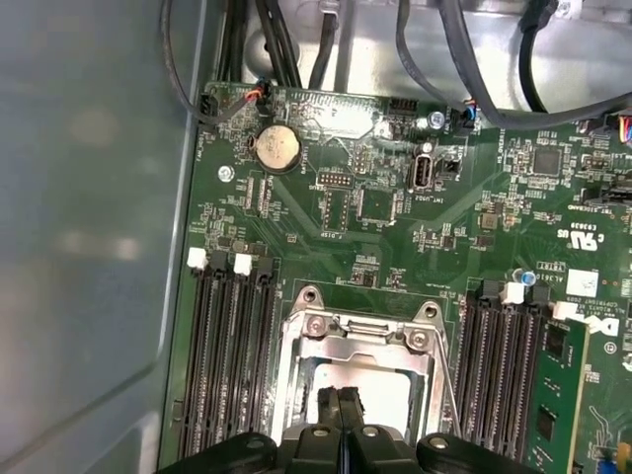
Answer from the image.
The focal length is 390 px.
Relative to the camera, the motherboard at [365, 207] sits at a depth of 18.2 centimetres.
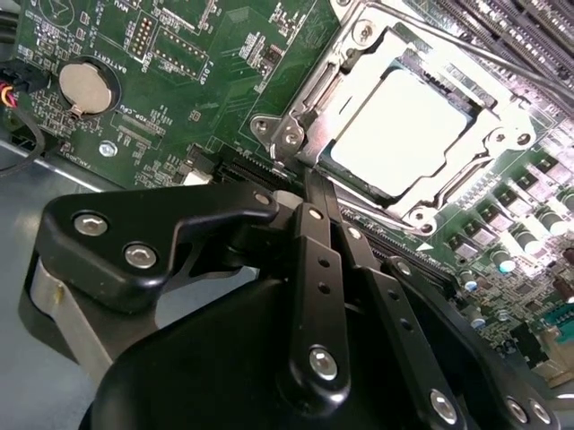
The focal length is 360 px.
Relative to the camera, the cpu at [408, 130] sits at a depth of 13.9 centimetres.
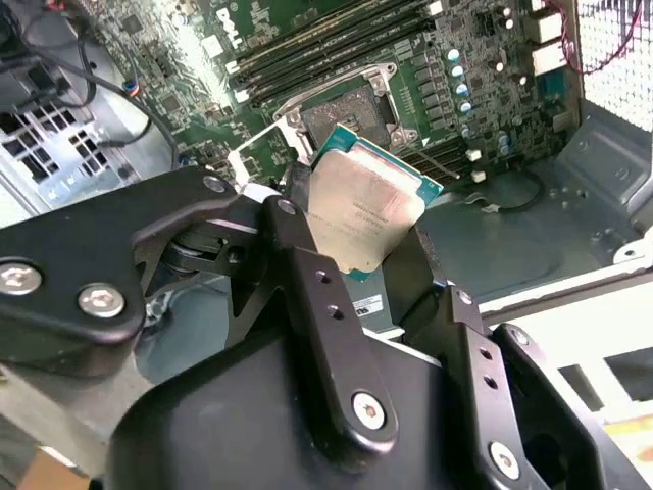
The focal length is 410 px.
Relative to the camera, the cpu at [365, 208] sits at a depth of 14.5 centimetres.
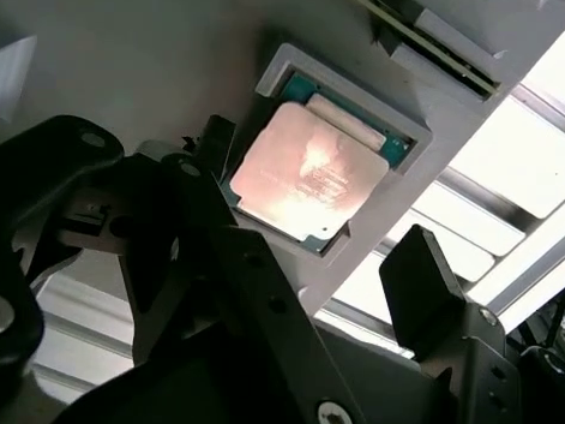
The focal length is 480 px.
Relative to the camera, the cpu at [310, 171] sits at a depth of 15.8 centimetres.
